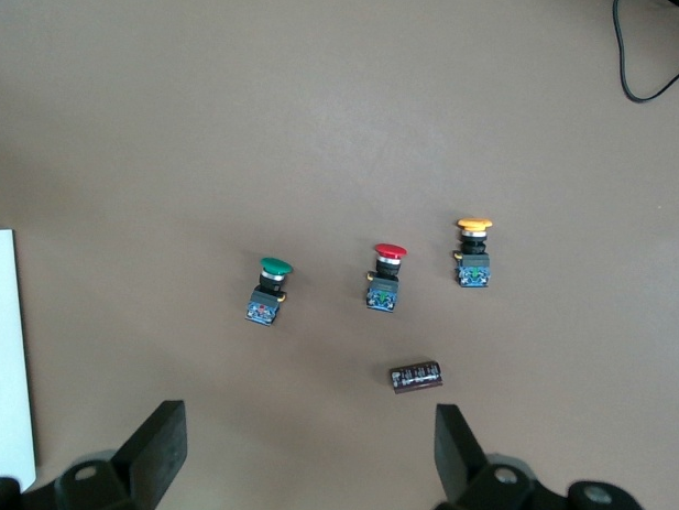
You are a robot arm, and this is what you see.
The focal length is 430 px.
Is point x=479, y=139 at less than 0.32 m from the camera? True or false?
False.
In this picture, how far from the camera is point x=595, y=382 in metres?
0.544 m.
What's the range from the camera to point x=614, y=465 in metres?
0.559 m.
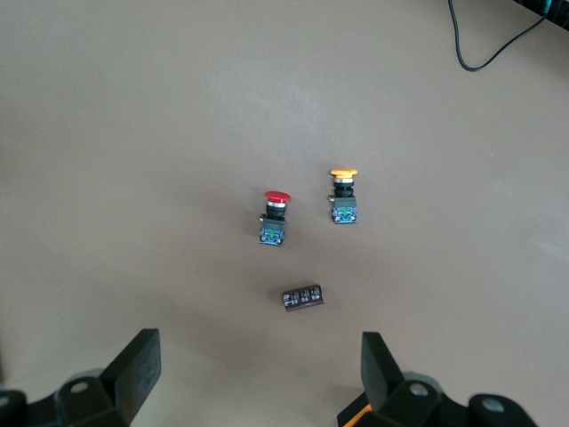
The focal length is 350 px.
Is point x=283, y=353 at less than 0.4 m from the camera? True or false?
False.
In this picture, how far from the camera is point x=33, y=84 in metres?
0.510 m.
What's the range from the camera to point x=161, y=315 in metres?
0.567 m.
